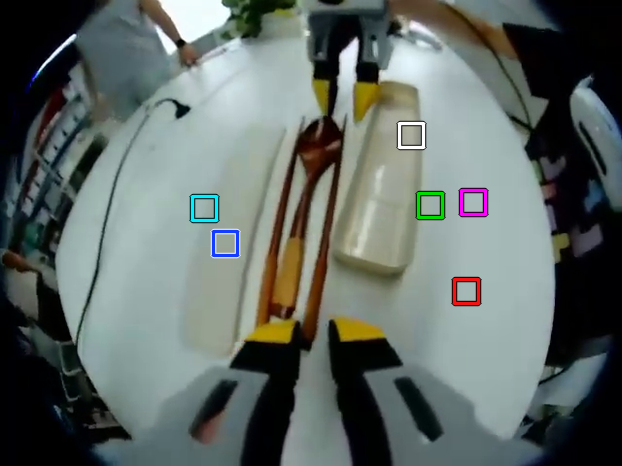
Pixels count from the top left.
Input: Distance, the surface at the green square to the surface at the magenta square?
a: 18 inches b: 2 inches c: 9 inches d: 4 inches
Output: b
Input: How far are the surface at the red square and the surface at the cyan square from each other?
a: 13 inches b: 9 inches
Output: b
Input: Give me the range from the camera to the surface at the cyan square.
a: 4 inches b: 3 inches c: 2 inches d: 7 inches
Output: d
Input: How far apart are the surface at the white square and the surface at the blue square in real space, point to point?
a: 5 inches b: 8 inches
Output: b
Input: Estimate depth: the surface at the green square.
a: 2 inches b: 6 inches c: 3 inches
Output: b
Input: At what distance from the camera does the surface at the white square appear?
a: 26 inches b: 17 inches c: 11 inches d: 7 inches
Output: d
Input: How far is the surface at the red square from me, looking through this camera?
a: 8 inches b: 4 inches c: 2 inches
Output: b
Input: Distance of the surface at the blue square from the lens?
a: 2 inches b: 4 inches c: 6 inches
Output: c
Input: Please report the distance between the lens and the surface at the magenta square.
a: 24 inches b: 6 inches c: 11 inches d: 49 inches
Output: b
